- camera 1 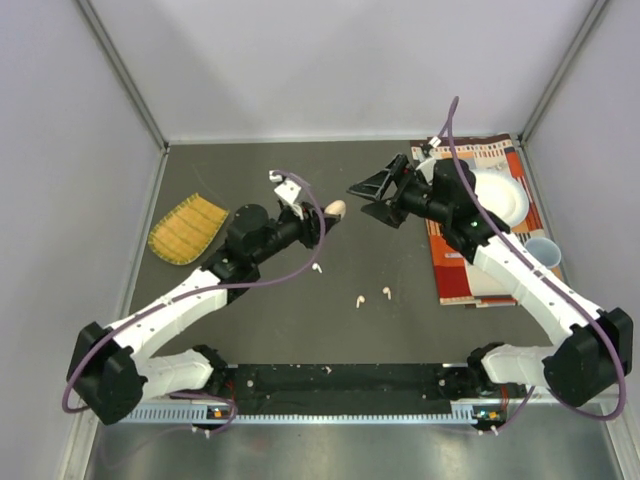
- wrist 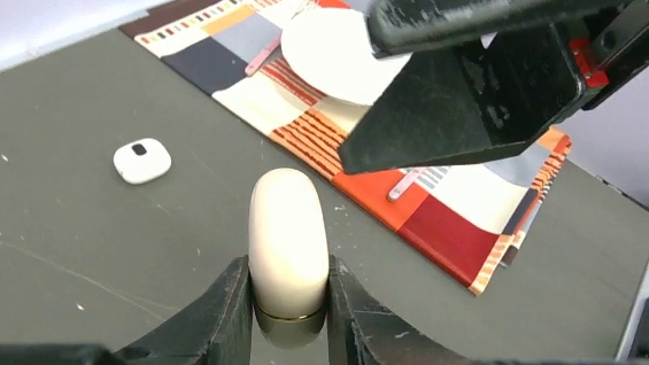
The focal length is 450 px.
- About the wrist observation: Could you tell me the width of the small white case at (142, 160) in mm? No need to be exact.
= 54
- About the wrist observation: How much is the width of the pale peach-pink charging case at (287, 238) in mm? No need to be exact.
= 21
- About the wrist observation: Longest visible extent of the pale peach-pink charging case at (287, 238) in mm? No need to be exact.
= 54
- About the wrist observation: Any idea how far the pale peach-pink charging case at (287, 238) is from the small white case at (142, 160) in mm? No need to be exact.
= 366
